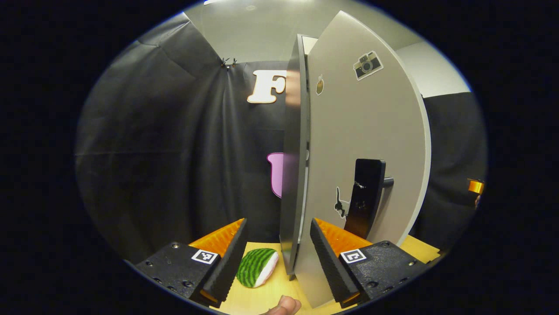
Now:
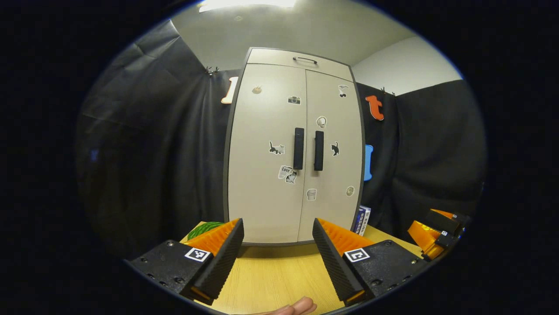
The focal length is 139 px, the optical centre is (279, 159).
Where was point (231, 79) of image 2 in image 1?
[256, 73]
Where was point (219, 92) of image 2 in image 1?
[243, 89]
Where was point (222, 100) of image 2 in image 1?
[248, 99]
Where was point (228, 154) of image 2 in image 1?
[305, 188]
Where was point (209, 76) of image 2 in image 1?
[227, 70]
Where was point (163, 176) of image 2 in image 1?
[185, 197]
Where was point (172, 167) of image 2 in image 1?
[195, 184]
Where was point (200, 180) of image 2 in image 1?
[228, 195]
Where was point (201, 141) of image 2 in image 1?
[225, 149]
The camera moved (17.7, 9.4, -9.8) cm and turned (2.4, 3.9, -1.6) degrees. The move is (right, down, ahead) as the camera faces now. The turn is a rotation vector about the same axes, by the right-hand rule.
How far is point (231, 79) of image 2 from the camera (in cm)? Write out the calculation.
Match in image 1: (256, 73)
Lens distortion: too large to triangulate
Depth by eye ≈ 88.5 cm
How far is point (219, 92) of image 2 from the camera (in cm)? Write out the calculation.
Match in image 1: (243, 89)
Lens distortion: too large to triangulate
Depth by eye ≈ 88.3 cm
